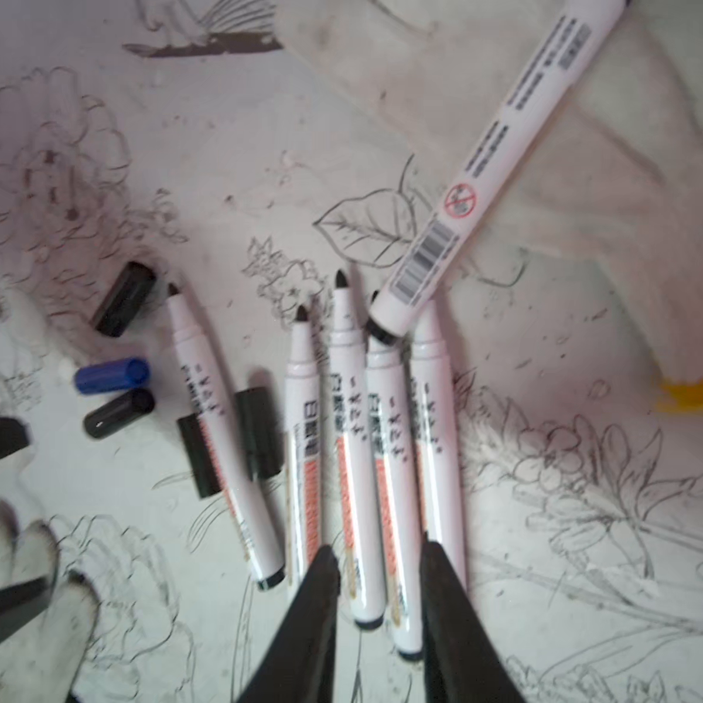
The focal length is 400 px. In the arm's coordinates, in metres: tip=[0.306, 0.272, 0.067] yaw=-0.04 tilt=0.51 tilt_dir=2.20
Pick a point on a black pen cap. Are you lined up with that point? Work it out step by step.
Black pen cap: at (189, 428)
Going straight down, the gripper lands at: (421, 490)
Offset right in the picture ~ -0.102 m
Offset up in the picture ~ 0.011 m
Picture right, in the arm's axes = (cos(yaw), sin(yaw)) = (cos(-0.04), sin(-0.04)) = (0.999, -0.040)
Picture up, in the arm's axes = (-sin(yaw), cos(yaw)) = (0.040, 0.999)
Move = offset right * picture right + offset up * picture up = -0.102 * (0.999, -0.040) + 0.011 * (0.040, 0.999) = (-0.101, 0.015) m
Target = tip + move = (0.306, 0.272) + (-0.101, 0.015) = (0.205, 0.287) m
Distance to move = sqrt((-0.101)**2 + 0.015**2) = 0.102 m
Lined up (within 0.02 m)? 0.102 >= 0.02, so no
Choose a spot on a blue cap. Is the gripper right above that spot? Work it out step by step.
Blue cap: at (123, 374)
Going straight down, the gripper lands at: (421, 490)
Offset right in the picture ~ -0.136 m
Offset up in the picture ~ 0.032 m
Picture right, in the arm's axes = (cos(yaw), sin(yaw)) = (cos(-0.04), sin(-0.04)) = (0.999, -0.040)
Picture up, in the arm's axes = (-sin(yaw), cos(yaw)) = (0.040, 0.999)
Move = offset right * picture right + offset up * picture up = -0.136 * (0.999, -0.040) + 0.032 * (0.040, 0.999) = (-0.135, 0.037) m
Target = tip + move = (0.306, 0.272) + (-0.135, 0.037) = (0.171, 0.309) m
Distance to move = sqrt((-0.135)**2 + 0.037**2) = 0.140 m
Lined up (within 0.02 m)? 0.140 >= 0.02, so no
